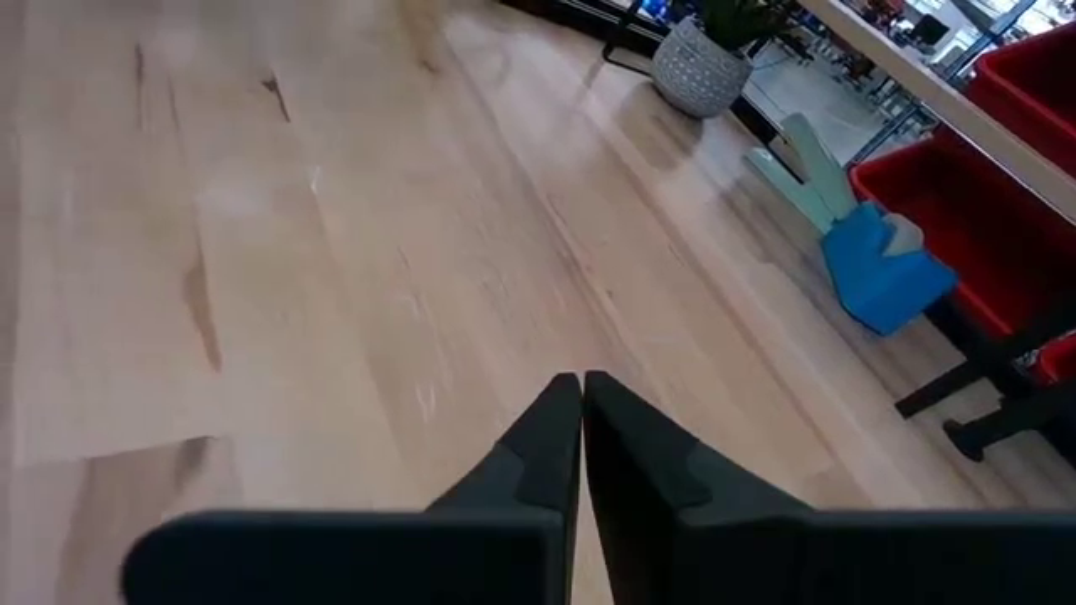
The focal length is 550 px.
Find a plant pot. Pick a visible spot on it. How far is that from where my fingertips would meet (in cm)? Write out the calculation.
Where the fingertips would meet: pixel (590, 395), depth ~ 10.9 cm
Plant pot: pixel (700, 74), depth ~ 52.2 cm
Forward = object depth - fingertip depth = 52.2 - 10.9 = 41.3 cm
Right of the fingertips ~ 14.6 cm
Down from the fingertips ~ -23.7 cm
Distance = sqrt(forward**2 + right**2 + down**2) = sqrt(41.3**2 + 14.6**2 + (-23.7)**2) = 49.8 cm
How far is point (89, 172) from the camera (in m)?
0.181
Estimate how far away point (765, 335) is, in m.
0.335
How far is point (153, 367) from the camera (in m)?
0.151
